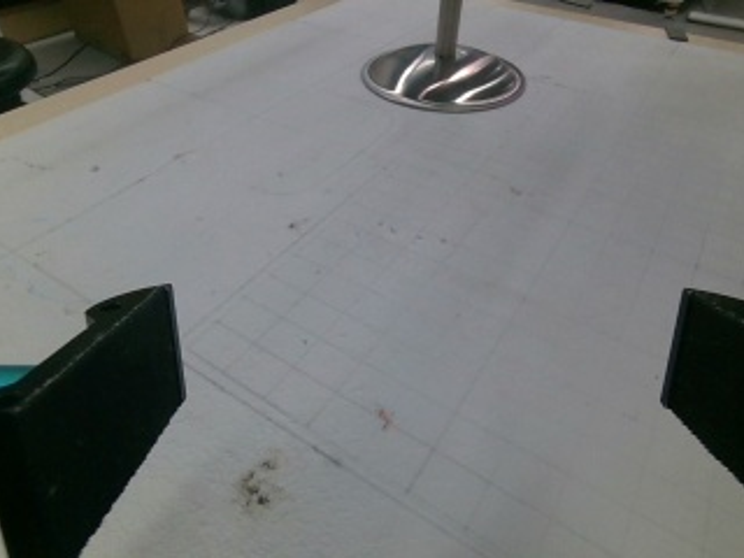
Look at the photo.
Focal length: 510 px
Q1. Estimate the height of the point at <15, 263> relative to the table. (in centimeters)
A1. About 0.0 cm.

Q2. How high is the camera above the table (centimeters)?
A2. About 18.5 cm.

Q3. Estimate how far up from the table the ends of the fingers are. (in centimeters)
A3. About 10.2 cm.

